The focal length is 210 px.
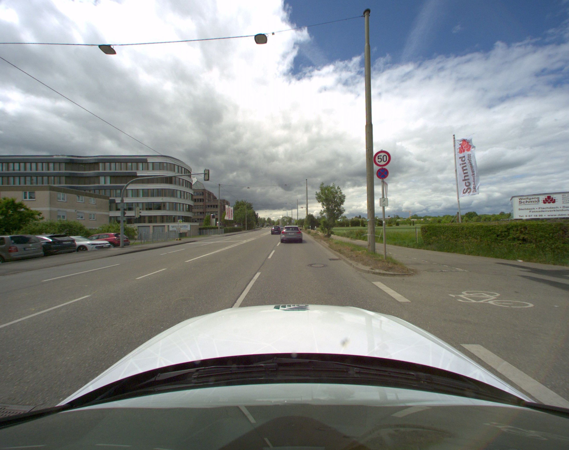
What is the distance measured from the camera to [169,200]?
55.9m

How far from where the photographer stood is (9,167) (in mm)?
53787

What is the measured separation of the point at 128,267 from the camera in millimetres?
8798

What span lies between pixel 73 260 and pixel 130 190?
174ft

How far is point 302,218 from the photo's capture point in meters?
69.2

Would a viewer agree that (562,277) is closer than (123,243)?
Yes

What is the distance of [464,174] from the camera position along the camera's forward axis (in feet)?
47.9

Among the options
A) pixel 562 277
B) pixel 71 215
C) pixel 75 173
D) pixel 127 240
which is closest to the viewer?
pixel 562 277

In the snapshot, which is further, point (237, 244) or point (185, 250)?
point (237, 244)

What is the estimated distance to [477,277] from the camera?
21.1 ft

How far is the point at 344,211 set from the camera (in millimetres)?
20359

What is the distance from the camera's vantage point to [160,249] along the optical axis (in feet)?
57.5

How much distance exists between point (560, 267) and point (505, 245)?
2920 millimetres

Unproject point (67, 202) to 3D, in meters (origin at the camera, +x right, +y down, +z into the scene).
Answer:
(-35.90, -3.46, 34.66)

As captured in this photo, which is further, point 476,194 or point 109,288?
point 476,194

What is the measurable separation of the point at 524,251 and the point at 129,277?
16.2 meters

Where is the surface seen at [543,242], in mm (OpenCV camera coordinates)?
(10991, 790, 9159)

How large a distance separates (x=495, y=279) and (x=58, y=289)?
12197 millimetres

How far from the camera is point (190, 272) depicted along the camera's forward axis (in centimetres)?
723

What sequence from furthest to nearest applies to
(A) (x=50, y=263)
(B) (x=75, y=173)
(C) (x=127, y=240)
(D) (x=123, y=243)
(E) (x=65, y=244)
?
(B) (x=75, y=173) → (C) (x=127, y=240) → (D) (x=123, y=243) → (E) (x=65, y=244) → (A) (x=50, y=263)

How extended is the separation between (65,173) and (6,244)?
6226 centimetres

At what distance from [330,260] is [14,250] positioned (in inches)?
629

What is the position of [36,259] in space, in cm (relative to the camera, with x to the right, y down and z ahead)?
(-1391, 196, 1176)
